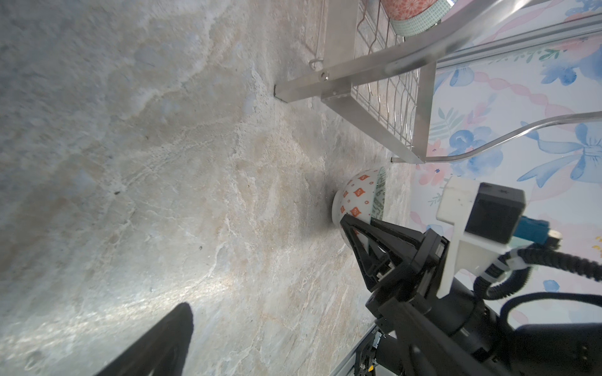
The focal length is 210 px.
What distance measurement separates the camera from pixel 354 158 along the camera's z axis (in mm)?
348

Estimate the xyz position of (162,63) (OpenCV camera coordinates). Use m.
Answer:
(-0.084, -0.076, 0.132)

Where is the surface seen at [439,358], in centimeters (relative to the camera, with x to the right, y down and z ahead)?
(4.5, 4.8, 6.6)

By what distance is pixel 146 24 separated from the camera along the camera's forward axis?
4.88 inches

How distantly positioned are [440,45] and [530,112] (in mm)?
749

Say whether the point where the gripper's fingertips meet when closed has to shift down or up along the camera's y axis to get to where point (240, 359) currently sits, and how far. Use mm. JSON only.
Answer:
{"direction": "down", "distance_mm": 99}

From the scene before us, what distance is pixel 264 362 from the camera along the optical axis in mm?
227

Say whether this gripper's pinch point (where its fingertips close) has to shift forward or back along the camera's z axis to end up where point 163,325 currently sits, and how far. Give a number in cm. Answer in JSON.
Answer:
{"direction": "back", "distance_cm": 1.7}

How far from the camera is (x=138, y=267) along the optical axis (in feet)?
0.433

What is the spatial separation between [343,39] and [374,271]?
0.208 meters

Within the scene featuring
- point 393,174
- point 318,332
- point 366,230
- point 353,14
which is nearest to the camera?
point 353,14

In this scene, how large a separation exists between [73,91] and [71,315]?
0.354 feet

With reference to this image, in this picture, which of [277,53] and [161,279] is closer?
[161,279]

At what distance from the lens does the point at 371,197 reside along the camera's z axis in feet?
0.771

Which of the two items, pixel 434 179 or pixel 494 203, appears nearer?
pixel 494 203

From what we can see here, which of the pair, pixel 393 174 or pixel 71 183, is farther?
pixel 393 174

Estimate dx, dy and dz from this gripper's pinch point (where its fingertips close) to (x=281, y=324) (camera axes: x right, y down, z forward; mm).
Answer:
(-17, 92, 150)

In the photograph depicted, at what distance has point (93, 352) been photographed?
11.9 cm

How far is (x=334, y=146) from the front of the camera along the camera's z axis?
0.298 meters

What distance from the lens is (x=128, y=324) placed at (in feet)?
0.429

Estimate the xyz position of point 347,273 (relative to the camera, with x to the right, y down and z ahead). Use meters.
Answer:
(0.089, 0.132, 0.368)

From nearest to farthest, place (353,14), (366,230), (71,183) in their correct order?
1. (71,183)
2. (353,14)
3. (366,230)

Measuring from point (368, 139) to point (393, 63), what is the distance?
10.12 inches

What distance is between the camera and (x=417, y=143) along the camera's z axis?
0.452 m

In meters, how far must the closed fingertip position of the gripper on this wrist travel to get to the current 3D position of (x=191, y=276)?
0.101

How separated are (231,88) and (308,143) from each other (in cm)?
10.9

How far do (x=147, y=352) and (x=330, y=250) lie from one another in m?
0.269
